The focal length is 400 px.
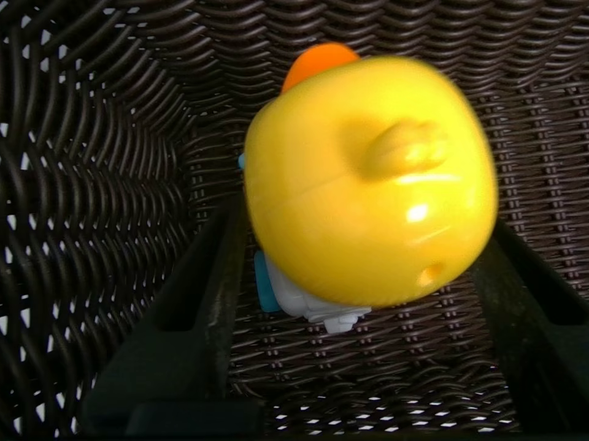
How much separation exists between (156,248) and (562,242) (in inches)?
7.52

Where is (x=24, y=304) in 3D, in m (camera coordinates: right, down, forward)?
(-0.065, 0.021, 0.100)

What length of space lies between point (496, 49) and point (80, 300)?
18.3 cm

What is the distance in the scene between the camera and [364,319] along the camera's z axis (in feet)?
0.615

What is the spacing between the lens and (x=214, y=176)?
0.611 ft

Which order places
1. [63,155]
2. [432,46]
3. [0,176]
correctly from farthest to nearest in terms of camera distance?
1. [432,46]
2. [63,155]
3. [0,176]

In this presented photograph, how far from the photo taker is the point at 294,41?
0.145m

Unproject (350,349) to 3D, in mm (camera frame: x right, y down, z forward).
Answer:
(27, 61, 186)

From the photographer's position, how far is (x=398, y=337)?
0.611ft

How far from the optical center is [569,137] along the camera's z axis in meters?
0.192

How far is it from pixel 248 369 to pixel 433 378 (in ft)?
0.279

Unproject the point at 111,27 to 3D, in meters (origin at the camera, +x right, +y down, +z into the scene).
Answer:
(-0.053, -0.057, 0.120)

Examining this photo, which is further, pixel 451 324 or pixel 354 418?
pixel 451 324

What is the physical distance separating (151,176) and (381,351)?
130 mm

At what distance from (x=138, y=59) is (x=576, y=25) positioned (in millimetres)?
171

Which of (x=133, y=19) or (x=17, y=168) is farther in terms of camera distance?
(x=133, y=19)

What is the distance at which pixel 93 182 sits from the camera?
5.08 inches

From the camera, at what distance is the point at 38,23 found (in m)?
0.107

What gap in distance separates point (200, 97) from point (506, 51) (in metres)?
0.134

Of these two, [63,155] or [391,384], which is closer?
[63,155]

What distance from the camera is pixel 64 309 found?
0.366 feet

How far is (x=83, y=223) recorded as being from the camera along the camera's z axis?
12.4 centimetres

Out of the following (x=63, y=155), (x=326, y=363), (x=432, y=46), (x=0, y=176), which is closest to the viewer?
(x=0, y=176)
